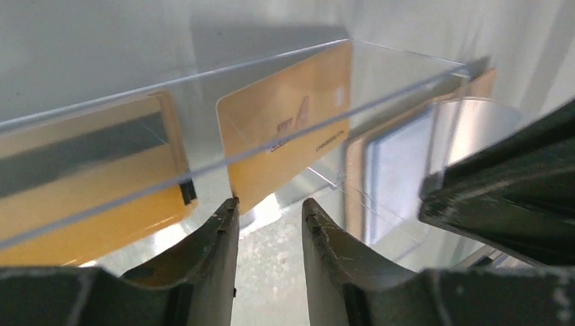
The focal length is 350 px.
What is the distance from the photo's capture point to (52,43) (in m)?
0.102

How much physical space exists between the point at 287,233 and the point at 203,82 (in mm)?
113

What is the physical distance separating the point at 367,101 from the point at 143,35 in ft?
0.426

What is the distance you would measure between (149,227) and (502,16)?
276 millimetres

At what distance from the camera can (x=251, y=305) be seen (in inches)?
8.89

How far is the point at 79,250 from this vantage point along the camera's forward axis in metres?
0.133

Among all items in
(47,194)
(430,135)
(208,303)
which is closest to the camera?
(208,303)

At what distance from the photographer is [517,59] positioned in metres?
0.306

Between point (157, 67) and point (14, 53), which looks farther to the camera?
point (157, 67)

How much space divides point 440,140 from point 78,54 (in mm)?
237

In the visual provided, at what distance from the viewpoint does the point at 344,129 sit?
20.3 centimetres

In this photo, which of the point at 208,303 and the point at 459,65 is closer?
the point at 208,303

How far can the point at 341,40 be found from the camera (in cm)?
17.3

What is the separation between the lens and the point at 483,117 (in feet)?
0.934

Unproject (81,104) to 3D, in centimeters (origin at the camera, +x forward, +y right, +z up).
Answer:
(11.4, -6.8, 1.9)

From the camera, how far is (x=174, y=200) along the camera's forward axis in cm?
15.2

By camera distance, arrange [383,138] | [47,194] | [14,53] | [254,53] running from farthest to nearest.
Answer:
[383,138], [254,53], [47,194], [14,53]

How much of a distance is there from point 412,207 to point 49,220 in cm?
24.3

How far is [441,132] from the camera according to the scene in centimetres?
26.1

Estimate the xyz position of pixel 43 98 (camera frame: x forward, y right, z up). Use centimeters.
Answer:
(10.7, -7.6, 2.0)

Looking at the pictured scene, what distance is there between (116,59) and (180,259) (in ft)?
0.239

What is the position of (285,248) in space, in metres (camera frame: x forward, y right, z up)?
(0.222, -0.001, -0.054)

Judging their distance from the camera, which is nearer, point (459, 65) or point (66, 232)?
point (66, 232)
